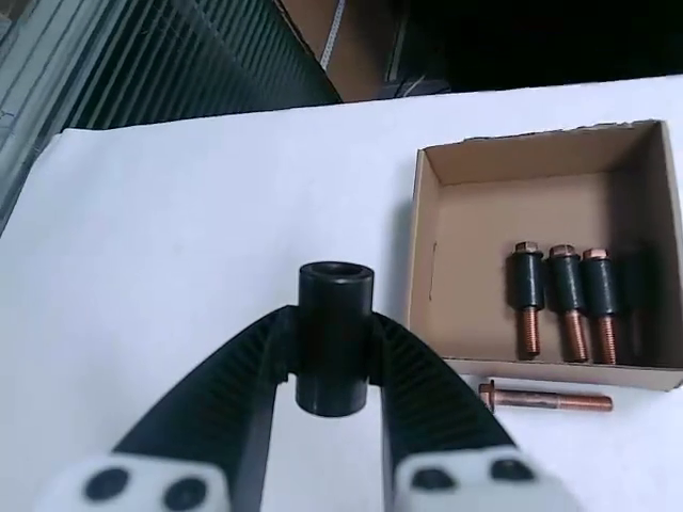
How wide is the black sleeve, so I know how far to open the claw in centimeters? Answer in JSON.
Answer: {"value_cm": 1.9}
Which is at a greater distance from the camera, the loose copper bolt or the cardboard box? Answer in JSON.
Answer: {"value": "cardboard box"}
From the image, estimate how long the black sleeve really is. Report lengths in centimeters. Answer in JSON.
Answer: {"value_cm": 4.2}
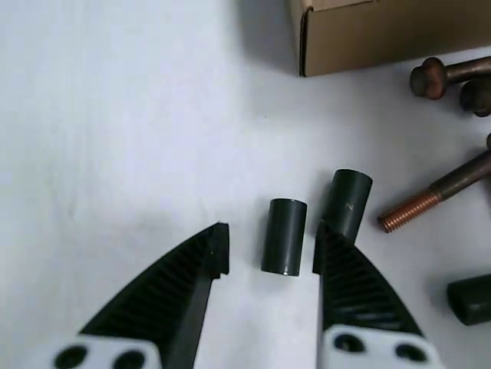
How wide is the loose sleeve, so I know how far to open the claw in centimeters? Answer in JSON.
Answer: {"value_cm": 1.7}
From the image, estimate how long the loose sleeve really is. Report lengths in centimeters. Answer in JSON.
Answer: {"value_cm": 3.3}
